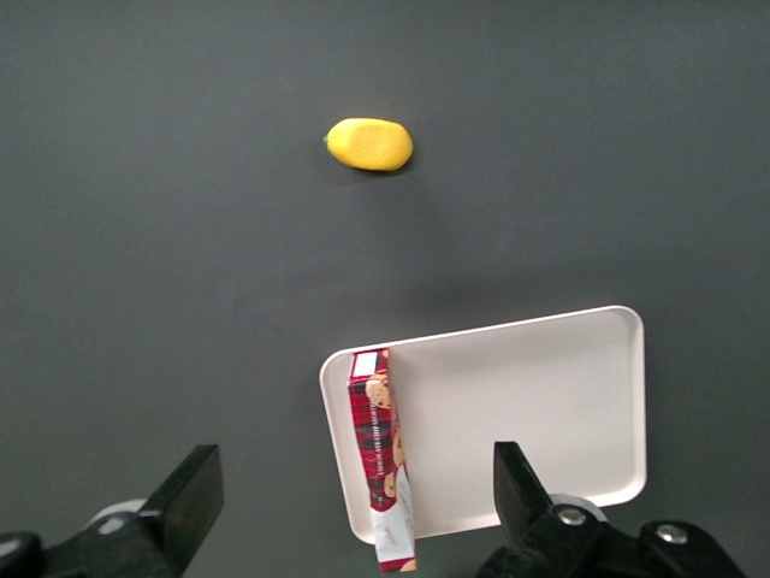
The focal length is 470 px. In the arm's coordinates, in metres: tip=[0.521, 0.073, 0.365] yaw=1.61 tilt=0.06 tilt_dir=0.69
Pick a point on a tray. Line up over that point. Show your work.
Tray: pixel (549, 384)
Going straight down, the gripper lands at: (364, 274)
Offset right in the image ≈ 0.217 m
Offset up in the image ≈ -0.138 m
Image right, in the arm's axes = (cos(yaw), sin(yaw)) = (cos(1.61), sin(1.61)) = (-0.039, 0.999)
Image up, in the arm's axes = (-sin(yaw), cos(yaw)) = (-0.999, -0.039)
Move = offset right × image right + offset up × image up = 0.217 × (-0.039, 0.999) + (-0.138) × (-0.999, -0.039) = (0.129, 0.222) m
New position = tip + move = (0.521, 0.073) + (0.129, 0.222) = (0.650, 0.295) m
Length of the move = √(0.129² + 0.222²) = 0.257 m
Lined up to begin with (within 0.02 m)? 0.257 ≥ 0.02, so no
